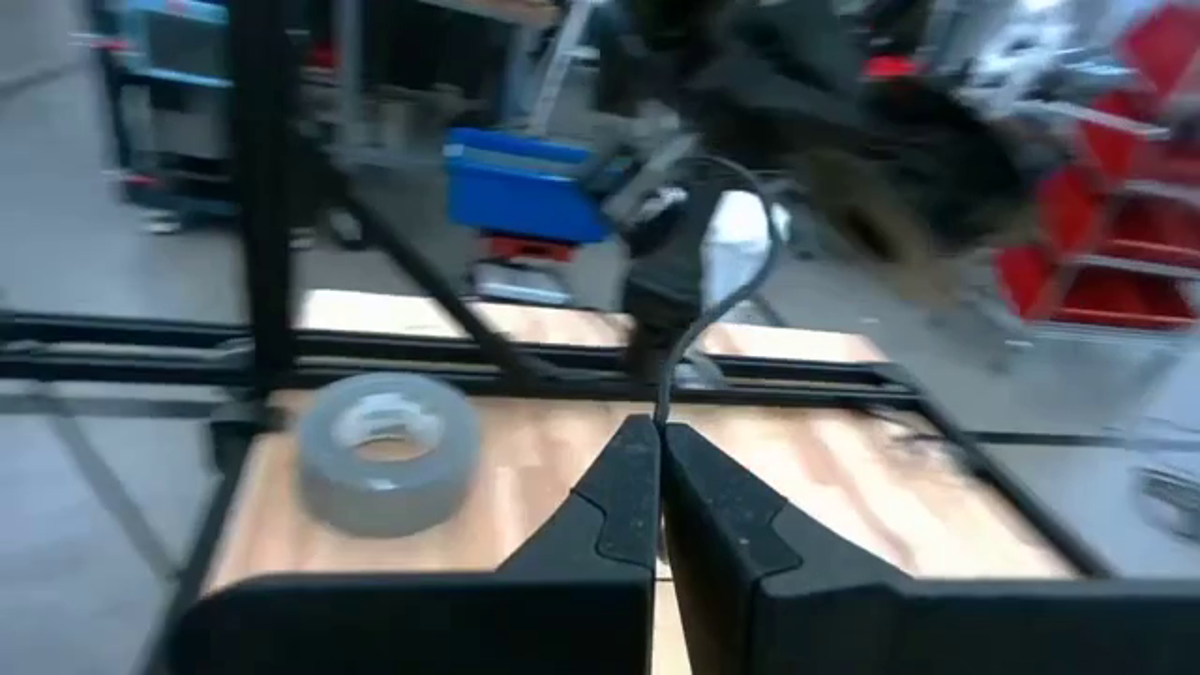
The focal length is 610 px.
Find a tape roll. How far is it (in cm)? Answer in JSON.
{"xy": [381, 497], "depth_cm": 41.1}
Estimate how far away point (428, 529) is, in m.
0.448
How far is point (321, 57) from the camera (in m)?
2.210
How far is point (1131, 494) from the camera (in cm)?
217.4
